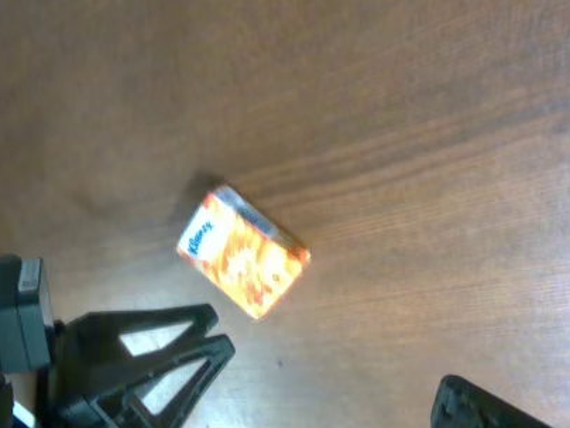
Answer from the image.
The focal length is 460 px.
**Looking down from my wrist, is the orange box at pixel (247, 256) off to my left? Write 1 for yes and 0 for no.**
0

**how far ahead along the gripper direction is the orange box**
Approx. 7.3 inches.

